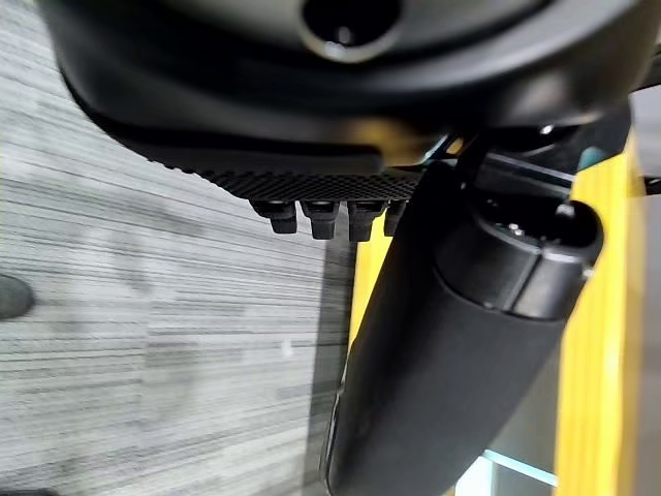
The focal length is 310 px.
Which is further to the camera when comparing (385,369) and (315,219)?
(315,219)

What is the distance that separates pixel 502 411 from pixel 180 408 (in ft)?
2.314

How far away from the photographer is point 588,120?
5.2 cm

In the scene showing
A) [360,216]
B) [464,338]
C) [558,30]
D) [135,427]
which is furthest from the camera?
[135,427]

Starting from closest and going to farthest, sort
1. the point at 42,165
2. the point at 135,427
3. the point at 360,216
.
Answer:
the point at 360,216 → the point at 42,165 → the point at 135,427

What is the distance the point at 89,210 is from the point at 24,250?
0.103 metres

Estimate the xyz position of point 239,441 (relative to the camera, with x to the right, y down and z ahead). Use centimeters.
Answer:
(-23.8, 40.1, 70.5)

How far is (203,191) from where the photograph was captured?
63.4cm

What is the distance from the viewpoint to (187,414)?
62.9 cm

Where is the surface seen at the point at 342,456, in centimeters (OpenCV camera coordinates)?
(-0.1, 5.3, 8.6)

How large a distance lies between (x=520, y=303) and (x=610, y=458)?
1.566 feet

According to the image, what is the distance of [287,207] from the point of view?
157 millimetres

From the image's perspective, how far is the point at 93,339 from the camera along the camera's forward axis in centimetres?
52.6

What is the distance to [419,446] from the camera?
75mm

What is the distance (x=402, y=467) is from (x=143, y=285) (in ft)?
2.035

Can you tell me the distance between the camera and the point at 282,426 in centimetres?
77.9

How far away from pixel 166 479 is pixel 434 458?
2.443 feet

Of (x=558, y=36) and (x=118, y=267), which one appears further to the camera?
(x=118, y=267)

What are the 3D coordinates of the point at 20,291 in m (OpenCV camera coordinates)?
(-0.485, 0.043, 0.463)

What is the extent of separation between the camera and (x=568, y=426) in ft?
1.328

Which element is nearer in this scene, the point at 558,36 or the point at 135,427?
the point at 558,36

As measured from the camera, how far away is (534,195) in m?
0.059

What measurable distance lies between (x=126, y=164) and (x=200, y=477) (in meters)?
0.630
